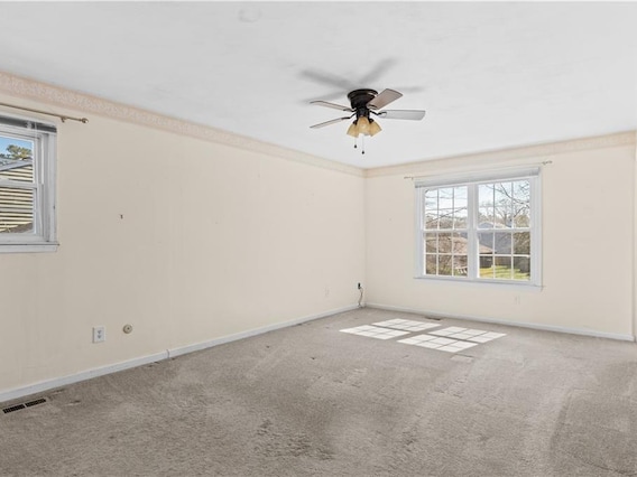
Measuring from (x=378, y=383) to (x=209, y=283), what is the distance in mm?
2098

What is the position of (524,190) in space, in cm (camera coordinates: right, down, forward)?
(274, -63, 532)

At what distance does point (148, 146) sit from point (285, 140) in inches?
65.2

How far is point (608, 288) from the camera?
4.68m

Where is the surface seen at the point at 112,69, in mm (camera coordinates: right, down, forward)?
(-1488, -1220, 2856)

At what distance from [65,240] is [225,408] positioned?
1878 mm

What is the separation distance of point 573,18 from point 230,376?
342cm

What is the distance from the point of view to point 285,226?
526cm

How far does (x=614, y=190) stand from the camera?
463 centimetres

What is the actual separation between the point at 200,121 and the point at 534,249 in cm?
438

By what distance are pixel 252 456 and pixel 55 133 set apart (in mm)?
2842

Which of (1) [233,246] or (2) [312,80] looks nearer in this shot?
(2) [312,80]

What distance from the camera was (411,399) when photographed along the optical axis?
292cm

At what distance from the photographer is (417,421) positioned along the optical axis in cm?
257

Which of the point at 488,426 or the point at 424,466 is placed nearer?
the point at 424,466

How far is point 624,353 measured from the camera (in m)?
4.03

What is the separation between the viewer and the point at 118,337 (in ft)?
11.6

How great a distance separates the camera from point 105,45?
249cm

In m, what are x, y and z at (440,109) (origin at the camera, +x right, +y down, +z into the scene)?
(1.13, -1.21, 3.72)

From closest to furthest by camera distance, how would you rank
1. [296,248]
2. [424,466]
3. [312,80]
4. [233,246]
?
[424,466], [312,80], [233,246], [296,248]

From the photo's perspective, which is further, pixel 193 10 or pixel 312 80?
pixel 312 80

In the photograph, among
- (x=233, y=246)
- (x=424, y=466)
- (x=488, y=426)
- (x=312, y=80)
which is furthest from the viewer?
(x=233, y=246)

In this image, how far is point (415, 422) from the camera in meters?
2.55
